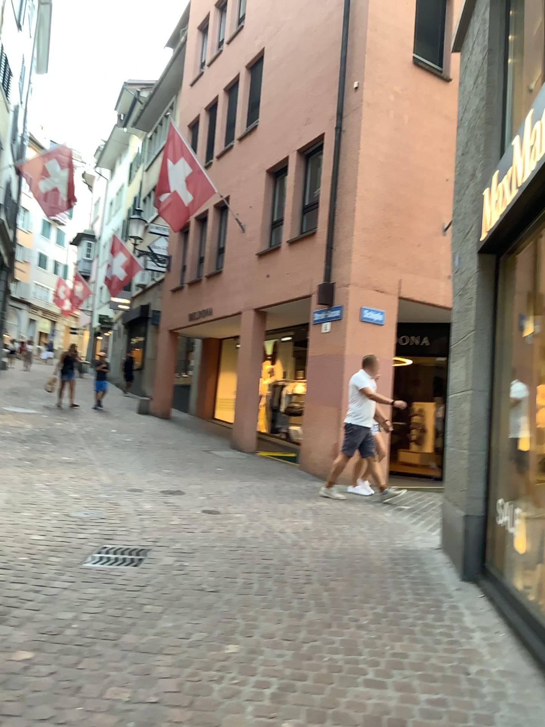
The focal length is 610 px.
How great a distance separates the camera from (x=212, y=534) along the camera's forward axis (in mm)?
4871

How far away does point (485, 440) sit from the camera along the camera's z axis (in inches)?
174

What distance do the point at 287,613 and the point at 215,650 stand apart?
619 mm

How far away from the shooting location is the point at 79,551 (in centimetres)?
422

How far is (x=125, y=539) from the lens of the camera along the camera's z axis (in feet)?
14.9

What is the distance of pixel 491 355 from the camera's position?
443 cm

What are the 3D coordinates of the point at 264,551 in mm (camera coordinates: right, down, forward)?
(-56, 1458, 4520)

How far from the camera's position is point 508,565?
13.0ft

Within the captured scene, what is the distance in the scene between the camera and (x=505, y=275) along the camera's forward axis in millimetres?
4496

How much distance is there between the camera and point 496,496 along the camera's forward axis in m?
4.32

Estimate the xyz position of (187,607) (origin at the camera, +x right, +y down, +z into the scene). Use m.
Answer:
(-0.46, 1.39, 3.34)

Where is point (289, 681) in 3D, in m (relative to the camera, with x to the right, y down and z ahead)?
(0.08, 1.40, 2.60)

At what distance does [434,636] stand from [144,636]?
1.49m

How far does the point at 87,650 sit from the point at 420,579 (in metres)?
2.30

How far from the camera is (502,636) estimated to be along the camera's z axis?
319cm
